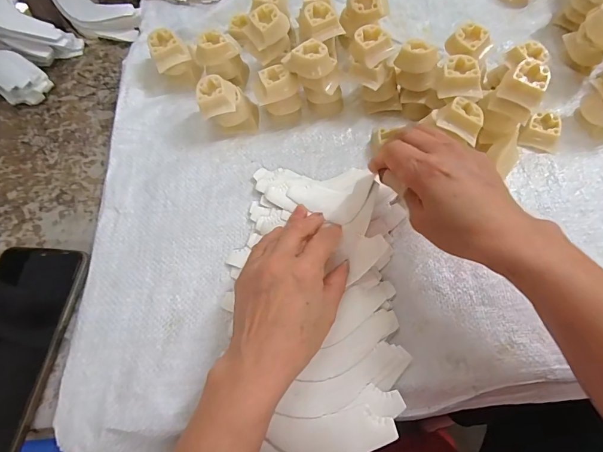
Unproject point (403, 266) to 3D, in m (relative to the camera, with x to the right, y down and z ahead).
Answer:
(0.092, 0.036, 0.315)

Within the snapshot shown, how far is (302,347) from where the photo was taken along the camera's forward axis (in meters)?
0.24

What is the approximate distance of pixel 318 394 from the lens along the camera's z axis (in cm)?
26.7

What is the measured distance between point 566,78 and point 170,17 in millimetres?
484

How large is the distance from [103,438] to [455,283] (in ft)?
0.99

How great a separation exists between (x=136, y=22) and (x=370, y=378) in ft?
1.58

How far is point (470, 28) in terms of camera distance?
0.35 meters

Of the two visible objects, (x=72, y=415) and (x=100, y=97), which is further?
(x=100, y=97)

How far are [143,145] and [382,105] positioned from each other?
0.26m

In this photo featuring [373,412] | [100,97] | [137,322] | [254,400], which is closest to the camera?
[254,400]

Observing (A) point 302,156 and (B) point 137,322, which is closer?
(B) point 137,322

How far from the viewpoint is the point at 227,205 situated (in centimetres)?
35.2

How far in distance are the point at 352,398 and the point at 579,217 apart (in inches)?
10.73

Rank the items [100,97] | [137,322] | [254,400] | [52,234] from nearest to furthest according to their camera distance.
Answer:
[254,400] < [137,322] < [52,234] < [100,97]

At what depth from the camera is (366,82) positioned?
361 mm

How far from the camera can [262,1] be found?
1.364 feet

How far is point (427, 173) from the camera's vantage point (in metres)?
0.23

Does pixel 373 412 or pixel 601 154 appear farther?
pixel 601 154

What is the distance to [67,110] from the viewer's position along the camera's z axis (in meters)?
0.42

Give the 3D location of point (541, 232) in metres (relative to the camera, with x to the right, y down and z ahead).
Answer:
(0.155, 0.004, 0.222)

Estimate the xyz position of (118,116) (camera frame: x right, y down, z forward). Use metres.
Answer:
(-0.192, -0.116, 0.389)

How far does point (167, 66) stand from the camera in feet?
1.31

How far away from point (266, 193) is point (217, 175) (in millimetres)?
59
